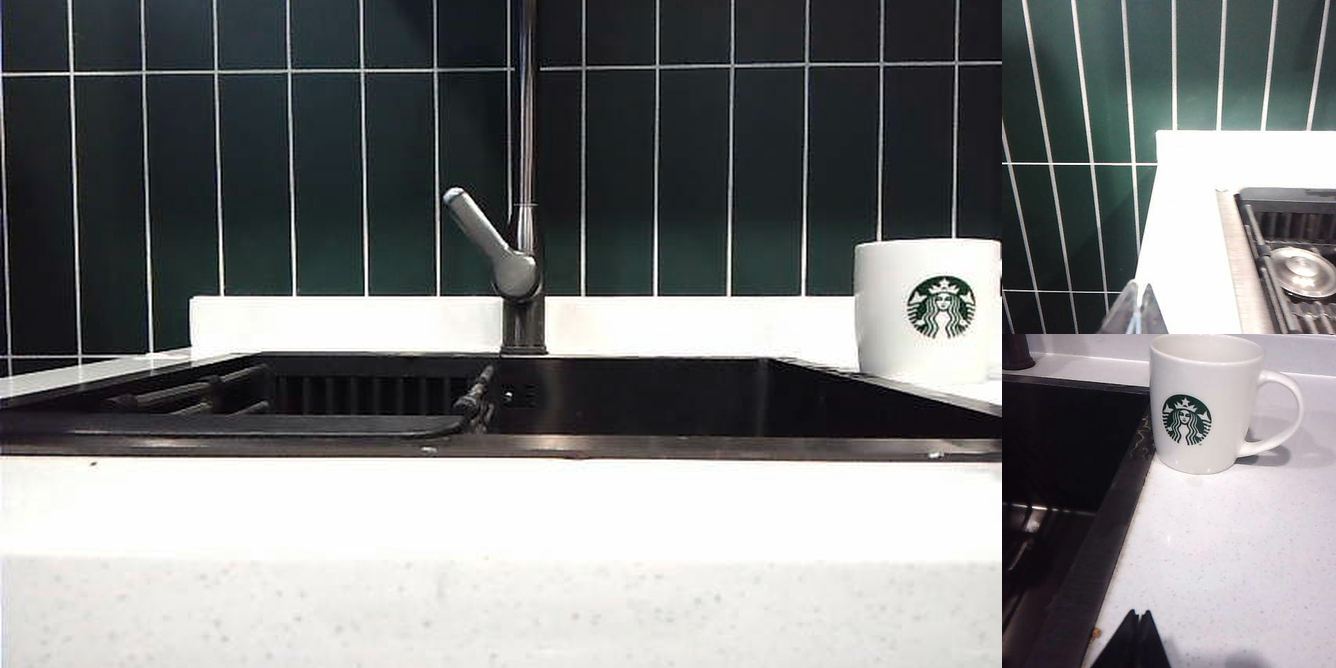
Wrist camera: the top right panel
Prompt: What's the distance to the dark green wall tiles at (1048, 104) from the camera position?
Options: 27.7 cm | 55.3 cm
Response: 55.3 cm

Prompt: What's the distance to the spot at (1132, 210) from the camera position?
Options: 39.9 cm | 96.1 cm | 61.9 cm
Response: 61.9 cm

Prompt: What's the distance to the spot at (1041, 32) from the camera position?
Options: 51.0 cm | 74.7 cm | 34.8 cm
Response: 51.0 cm

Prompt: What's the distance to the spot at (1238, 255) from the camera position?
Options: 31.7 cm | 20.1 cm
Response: 31.7 cm

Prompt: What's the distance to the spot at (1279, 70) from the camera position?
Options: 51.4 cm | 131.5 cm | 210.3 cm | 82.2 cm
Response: 51.4 cm

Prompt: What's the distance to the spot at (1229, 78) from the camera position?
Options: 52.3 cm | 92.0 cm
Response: 52.3 cm

